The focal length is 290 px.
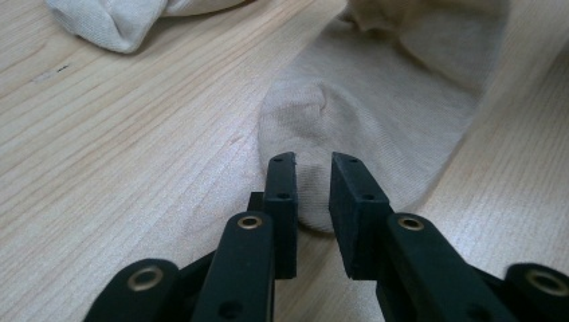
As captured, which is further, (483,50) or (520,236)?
(483,50)

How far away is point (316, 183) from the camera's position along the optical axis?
10.2 centimetres

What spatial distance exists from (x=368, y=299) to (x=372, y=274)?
32 millimetres

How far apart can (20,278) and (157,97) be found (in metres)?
0.085

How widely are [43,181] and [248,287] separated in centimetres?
11.3

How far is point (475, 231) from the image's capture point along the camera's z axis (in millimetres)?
111

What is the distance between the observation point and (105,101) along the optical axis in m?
0.134

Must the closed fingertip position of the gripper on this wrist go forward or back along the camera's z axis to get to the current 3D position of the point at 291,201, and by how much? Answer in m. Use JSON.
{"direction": "back", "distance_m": 0.043}

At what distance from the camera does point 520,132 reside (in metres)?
0.132

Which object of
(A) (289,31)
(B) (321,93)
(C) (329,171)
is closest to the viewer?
(C) (329,171)

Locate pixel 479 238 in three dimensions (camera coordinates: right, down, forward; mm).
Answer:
(74, 29, 110)

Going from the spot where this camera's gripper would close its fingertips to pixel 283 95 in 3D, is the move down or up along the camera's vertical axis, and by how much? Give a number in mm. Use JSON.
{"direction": "up", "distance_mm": 37}

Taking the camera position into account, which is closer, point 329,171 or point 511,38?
point 329,171

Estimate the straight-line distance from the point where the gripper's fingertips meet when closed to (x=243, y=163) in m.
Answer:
0.029

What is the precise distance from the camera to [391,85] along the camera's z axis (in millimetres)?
140

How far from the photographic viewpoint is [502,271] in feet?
0.341

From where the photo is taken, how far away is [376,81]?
141 mm

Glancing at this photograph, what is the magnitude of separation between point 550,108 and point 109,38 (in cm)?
21.7

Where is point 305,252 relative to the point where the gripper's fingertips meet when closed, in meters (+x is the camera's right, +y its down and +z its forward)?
(-0.002, 0.026, -0.008)

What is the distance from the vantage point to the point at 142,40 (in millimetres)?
152

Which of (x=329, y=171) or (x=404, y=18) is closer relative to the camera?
(x=329, y=171)

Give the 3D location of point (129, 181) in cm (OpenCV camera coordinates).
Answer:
(-6.2, 0.8, 11.6)

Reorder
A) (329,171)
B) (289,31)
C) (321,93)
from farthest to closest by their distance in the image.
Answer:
1. (289,31)
2. (321,93)
3. (329,171)

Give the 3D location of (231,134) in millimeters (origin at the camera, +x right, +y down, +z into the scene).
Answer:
(-23, -12, 127)

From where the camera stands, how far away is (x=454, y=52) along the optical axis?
0.141 meters

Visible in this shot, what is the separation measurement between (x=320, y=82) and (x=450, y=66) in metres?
0.066
